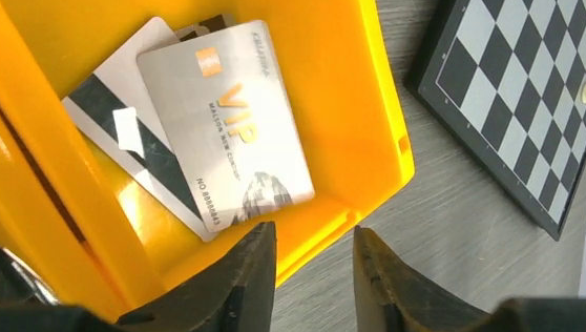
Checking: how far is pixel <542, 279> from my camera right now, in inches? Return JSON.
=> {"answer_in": 20.4}
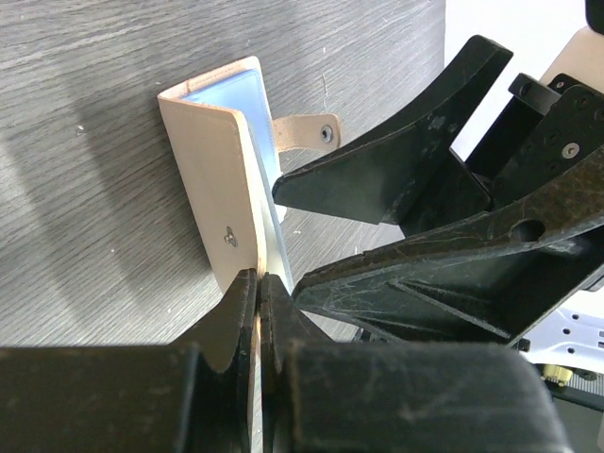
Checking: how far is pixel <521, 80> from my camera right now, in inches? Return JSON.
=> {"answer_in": 7.5}
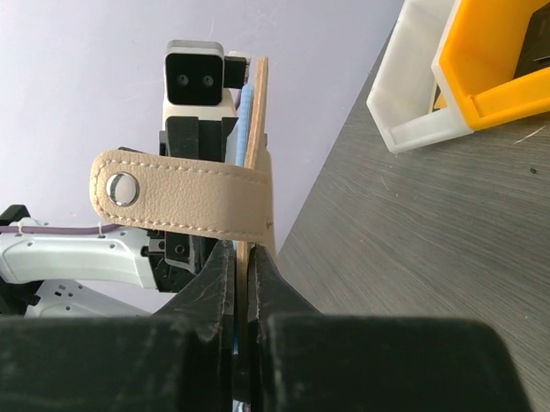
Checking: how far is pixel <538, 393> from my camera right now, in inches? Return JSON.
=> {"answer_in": 9.0}
